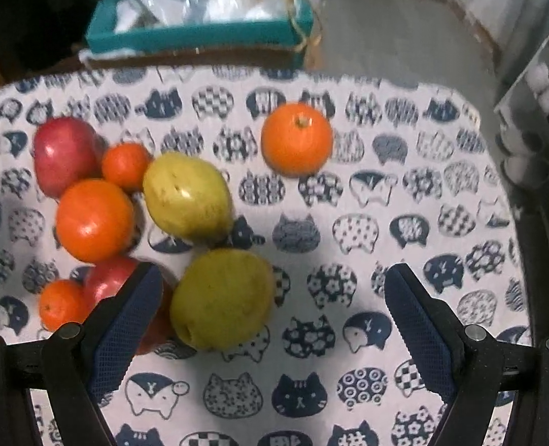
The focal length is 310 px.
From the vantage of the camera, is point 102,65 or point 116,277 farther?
point 102,65

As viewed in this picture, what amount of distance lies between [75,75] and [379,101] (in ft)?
1.132

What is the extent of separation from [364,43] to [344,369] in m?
1.067

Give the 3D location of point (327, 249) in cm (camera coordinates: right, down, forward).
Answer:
(4.5, 2.3, 26.4)

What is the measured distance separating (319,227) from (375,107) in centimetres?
14.6

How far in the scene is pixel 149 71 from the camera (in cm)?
28.4

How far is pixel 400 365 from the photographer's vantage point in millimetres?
226

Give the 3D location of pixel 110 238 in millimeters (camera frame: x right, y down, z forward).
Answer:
(-118, 14, 205)

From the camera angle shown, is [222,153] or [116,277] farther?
[222,153]

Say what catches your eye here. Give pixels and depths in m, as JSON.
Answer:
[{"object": "lone orange", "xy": [297, 137], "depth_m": 0.241}]

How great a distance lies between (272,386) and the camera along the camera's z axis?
0.702 feet

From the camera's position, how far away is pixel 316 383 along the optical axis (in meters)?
0.218

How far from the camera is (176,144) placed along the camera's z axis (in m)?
0.282

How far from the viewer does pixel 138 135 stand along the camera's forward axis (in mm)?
278

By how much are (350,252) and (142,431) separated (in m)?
0.225

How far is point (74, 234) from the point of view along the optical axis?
0.194 metres

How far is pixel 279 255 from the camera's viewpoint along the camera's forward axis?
260 mm

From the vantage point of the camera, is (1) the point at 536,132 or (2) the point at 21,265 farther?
(1) the point at 536,132
